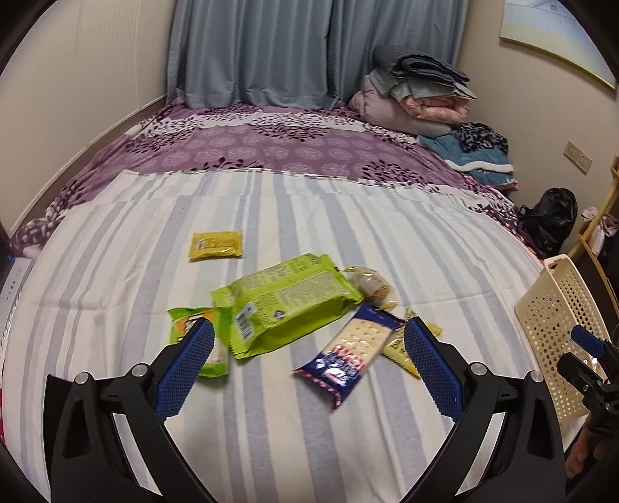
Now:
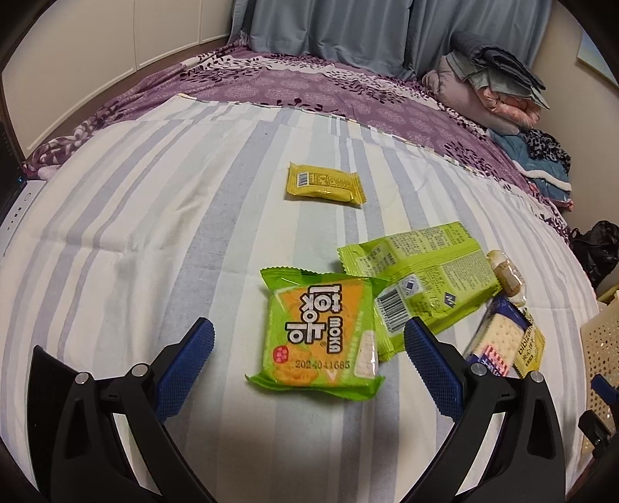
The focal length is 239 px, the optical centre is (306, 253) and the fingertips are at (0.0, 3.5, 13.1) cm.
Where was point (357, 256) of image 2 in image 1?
[224, 294]
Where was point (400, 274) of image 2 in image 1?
[244, 302]
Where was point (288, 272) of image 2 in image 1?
[181, 310]
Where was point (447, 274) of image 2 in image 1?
[281, 297]
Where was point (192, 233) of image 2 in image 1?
[135, 293]
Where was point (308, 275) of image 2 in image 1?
[189, 310]
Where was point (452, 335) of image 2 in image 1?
[311, 339]
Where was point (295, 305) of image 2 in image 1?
[182, 327]
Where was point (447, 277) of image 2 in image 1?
[281, 299]
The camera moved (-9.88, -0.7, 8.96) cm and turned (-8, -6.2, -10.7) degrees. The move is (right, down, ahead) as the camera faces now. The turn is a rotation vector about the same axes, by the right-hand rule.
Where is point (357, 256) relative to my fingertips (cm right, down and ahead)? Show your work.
Same point in image 1: (224, 294)
Lens distortion: too large to triangulate
Depth ≈ 16.1 cm
Right of the camera = (x − centre x) × depth ÷ focal length = (357 − 306) × 16.1 ÷ 239 = 3.4 cm
Down from the camera = (y − centre y) × depth ÷ focal length = (256 − 253) × 16.1 ÷ 239 = 0.2 cm
Offset = (right, down, depth) − fingertips = (3.4, 0.2, 16.1) − (0.0, 3.5, 13.1) = (3.4, -3.3, 3.0) cm
If I closed now, would that point be between the fingertips? no
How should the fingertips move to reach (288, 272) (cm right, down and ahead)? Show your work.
Same point in image 1: (181, 310)
Lens distortion: too large to triangulate
Depth ≈ 14.0 cm
Right of the camera = (x − centre x) × depth ÷ focal length = (288 − 306) × 14.0 ÷ 239 = -1.1 cm
Down from the camera = (y − centre y) × depth ÷ focal length = (272 − 253) × 14.0 ÷ 239 = 1.1 cm
Offset = (right, down, depth) − fingertips = (-1.1, 1.1, 14.0) − (0.0, 3.5, 13.1) = (-1.1, -2.4, 0.9) cm
If I closed now, would that point be between the fingertips? no
